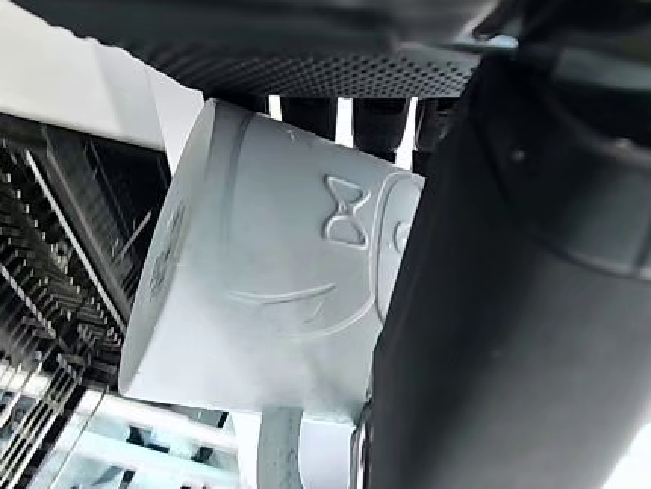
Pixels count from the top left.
Operator: Which has more distance from the camera: point <180, 386> or point <126, 112>?
Robot: Point <126, 112>.
Operator: Is distance camera to point <21, 262> smaller than 84 centimetres? Write 1 for yes and 0 for no.
Robot: 1
Operator: which is deeper point <373, 291> or point <485, 303>
Robot: Point <373, 291>.
Operator: How far does the camera sit from point <283, 447> in centimetres?
Robot: Roughly 9.3 centimetres.
